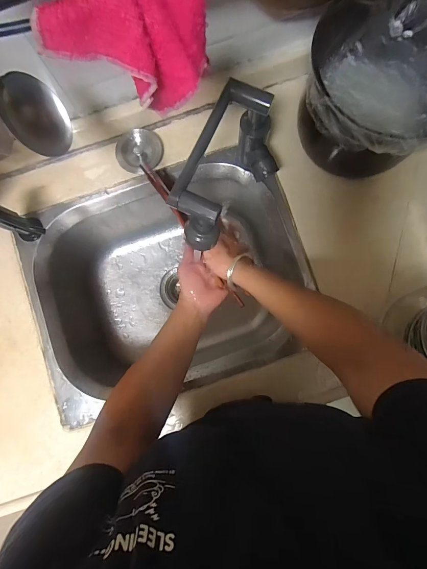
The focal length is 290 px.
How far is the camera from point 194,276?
0.46 meters

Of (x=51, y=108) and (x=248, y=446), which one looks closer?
(x=51, y=108)

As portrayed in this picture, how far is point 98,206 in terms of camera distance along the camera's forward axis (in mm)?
576

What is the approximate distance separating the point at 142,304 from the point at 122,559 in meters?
0.59

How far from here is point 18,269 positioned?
0.55 m

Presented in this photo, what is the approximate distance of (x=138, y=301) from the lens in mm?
735

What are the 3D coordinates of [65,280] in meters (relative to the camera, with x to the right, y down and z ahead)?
(-0.303, -0.009, 0.595)

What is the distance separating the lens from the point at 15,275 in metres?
0.54

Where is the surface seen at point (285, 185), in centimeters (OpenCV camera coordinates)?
(13.7, -19.0, 55.7)

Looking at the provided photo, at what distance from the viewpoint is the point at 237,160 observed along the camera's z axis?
54.8cm

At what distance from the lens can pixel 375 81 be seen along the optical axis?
1.303 ft

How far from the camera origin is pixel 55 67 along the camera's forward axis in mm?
424

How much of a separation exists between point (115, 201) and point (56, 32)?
375 millimetres

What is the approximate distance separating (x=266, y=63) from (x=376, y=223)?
35.0cm

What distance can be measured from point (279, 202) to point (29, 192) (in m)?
0.48

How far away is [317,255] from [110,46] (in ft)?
1.52

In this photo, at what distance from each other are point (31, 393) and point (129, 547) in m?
0.44

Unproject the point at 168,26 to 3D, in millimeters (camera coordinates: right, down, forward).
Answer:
(-33, -189, 214)

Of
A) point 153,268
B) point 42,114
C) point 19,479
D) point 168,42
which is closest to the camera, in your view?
point 168,42

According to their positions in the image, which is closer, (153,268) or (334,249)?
(334,249)

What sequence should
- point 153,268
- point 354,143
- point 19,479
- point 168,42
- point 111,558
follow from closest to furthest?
point 111,558, point 168,42, point 354,143, point 19,479, point 153,268

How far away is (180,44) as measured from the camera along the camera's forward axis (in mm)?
223

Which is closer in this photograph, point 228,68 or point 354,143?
point 354,143
